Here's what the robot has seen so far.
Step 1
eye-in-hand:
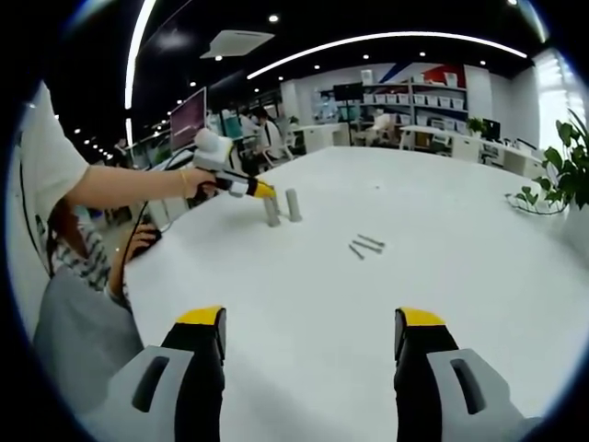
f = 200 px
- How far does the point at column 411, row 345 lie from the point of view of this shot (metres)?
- 0.093m.
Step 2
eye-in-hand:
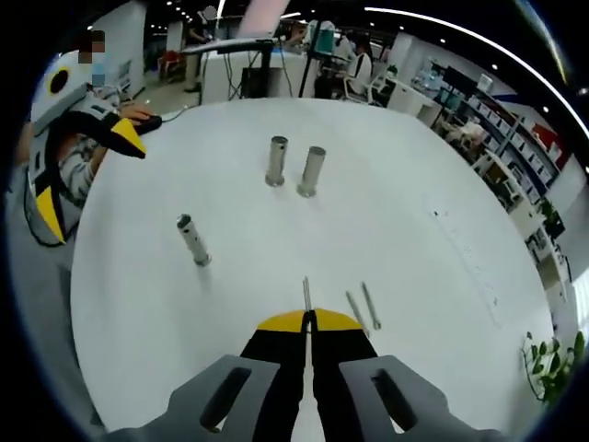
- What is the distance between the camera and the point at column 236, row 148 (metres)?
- 0.288m.
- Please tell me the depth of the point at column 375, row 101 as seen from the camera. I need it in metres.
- 2.805m.
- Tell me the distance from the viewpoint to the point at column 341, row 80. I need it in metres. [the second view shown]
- 1.674m.
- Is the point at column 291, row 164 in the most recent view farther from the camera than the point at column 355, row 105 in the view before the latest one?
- No.
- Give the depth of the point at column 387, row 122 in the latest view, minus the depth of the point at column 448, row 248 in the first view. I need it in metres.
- 0.298m.
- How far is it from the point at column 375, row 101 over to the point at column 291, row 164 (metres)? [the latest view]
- 3.523m.
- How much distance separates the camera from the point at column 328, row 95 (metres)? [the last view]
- 1.861m.
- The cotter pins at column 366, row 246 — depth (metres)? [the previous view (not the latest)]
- 0.293m.
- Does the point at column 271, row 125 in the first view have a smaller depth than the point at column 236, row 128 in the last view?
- No.
